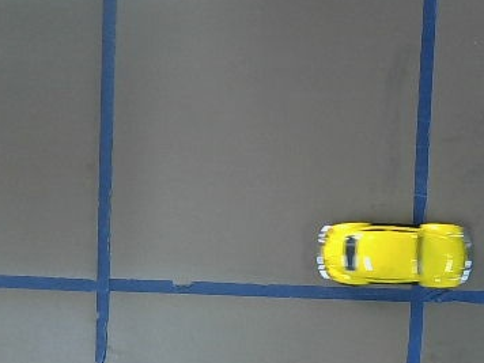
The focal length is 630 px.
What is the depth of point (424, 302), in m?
0.491
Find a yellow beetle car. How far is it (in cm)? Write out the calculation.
Pixel: (360, 253)
Edge pixels: (318, 255), (471, 255)
Size in pixels = 471 - 318 = 153 px
True size ≈ 11.4 cm
Depth = focal length * true size / size in pixels = 630 * 11.4 / 153 = 46.9 cm
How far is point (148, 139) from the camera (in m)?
0.484
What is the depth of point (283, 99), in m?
0.481
